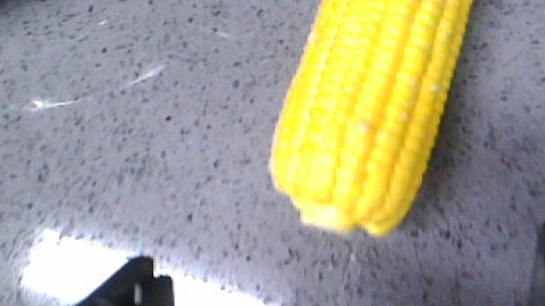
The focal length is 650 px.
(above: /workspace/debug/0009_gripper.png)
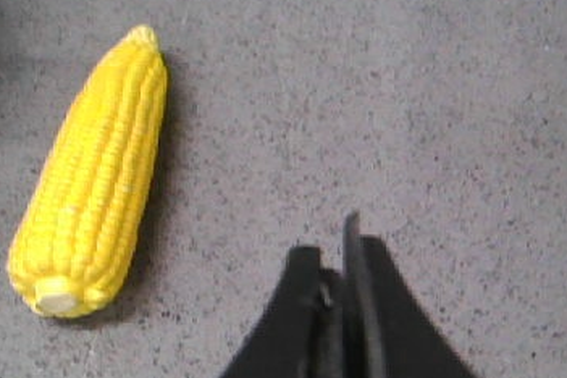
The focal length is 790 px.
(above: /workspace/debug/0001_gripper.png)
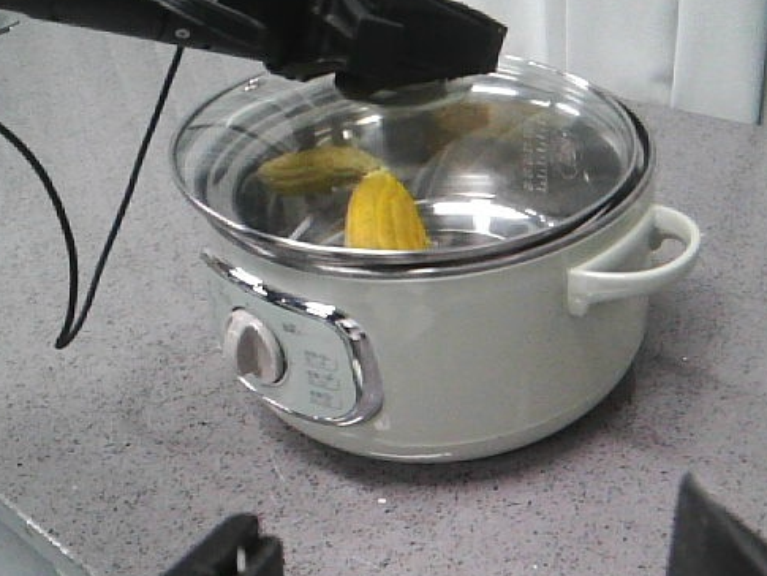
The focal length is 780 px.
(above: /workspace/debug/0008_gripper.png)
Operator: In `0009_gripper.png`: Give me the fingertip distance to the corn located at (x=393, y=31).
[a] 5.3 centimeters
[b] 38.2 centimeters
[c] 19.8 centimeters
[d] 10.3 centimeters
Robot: [d]
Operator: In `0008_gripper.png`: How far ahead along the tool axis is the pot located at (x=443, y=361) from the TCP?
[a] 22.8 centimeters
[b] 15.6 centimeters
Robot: [a]
